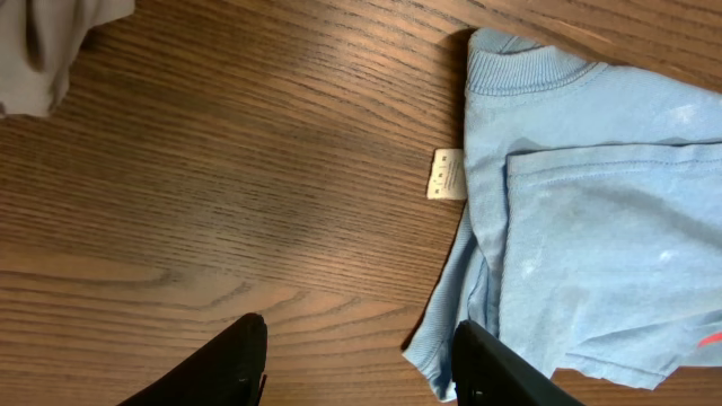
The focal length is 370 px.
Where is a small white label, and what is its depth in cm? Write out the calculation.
Location: (447, 181)
Edge pixels: (446, 149), (446, 199)
Size in the image = 199 - 149 = 50 px
Actual size: about 2.6 cm
Depth = focal length * actual size / size in the image = 370 * 2.6 / 50 = 19.2 cm
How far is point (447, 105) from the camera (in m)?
0.17
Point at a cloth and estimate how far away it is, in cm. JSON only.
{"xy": [582, 271], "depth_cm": 19.7}
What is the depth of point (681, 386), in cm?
29.6
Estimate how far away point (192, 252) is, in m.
0.18
